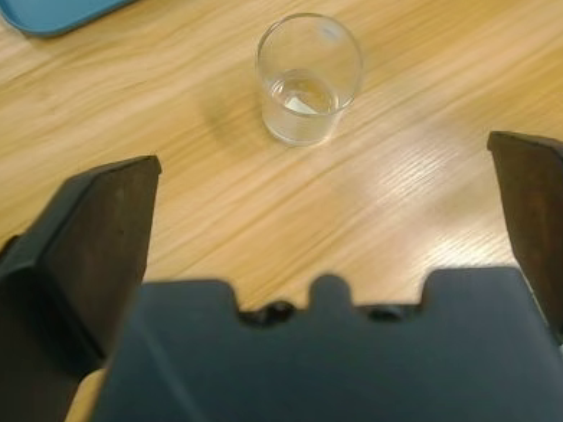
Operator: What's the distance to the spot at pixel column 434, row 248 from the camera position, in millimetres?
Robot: Approximately 344 millimetres.
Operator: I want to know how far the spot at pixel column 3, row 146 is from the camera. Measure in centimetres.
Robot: I'd say 33.5 centimetres.
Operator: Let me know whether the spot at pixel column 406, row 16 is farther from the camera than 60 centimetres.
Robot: no
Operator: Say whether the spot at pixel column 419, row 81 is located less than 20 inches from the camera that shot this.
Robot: yes
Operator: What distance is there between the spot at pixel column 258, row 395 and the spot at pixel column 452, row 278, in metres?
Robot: My estimate is 0.028 metres.
